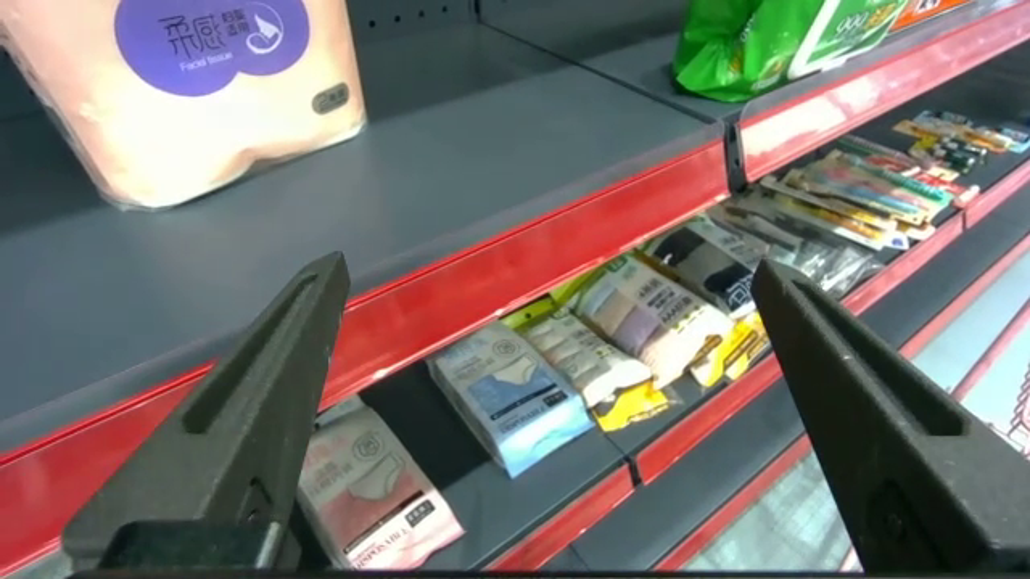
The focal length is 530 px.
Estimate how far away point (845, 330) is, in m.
0.10
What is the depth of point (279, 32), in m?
0.28
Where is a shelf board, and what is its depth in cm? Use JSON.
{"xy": [502, 179], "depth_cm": 30.1}
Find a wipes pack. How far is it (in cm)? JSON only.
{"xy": [517, 401], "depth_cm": 64.8}
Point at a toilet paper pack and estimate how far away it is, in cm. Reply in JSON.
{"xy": [374, 504], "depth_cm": 56.4}
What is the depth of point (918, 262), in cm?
90.5
